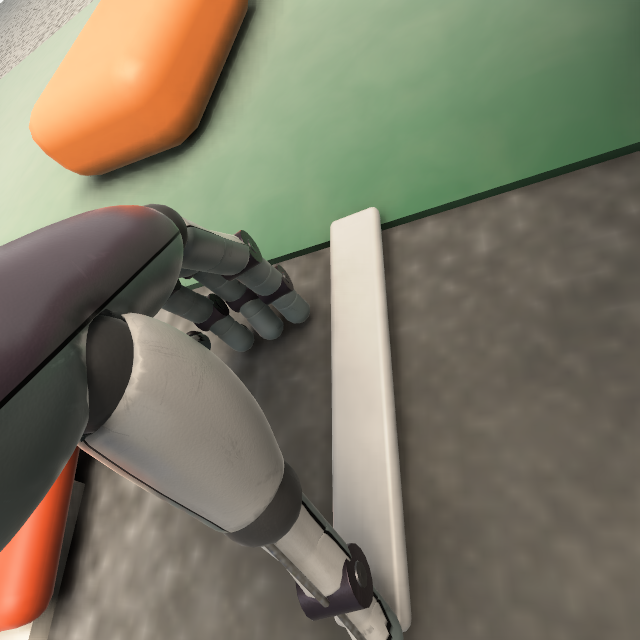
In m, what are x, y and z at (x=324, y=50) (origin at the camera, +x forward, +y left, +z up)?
(0.333, -0.003, 0.204)

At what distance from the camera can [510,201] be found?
0.197 meters

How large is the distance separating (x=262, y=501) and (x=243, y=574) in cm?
11.0

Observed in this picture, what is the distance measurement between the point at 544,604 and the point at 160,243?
14.9cm

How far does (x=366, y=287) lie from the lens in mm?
203

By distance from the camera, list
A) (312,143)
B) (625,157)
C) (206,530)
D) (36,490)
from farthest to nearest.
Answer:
(312,143) > (206,530) > (625,157) > (36,490)

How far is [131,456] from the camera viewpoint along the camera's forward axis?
0.081 m

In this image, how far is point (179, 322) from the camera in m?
0.285

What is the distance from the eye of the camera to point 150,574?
20.9cm

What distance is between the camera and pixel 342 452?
0.175 metres

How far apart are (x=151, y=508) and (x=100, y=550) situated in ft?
0.126

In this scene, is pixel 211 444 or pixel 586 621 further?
pixel 586 621

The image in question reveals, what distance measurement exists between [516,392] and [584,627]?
2.78 inches

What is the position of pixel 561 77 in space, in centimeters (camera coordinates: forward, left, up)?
(20.7, -11.4, 11.4)

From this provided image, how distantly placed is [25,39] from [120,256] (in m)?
1.606

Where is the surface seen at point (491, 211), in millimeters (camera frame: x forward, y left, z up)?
(200, -78, 49)

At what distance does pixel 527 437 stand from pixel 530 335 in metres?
0.039

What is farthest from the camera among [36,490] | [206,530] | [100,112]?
[100,112]

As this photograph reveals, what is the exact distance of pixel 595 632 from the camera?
0.402ft

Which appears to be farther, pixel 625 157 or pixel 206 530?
pixel 206 530

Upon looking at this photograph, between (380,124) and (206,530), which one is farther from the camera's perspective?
(380,124)

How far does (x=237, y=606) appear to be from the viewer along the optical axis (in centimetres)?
18.0

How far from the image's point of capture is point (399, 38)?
11.38 inches
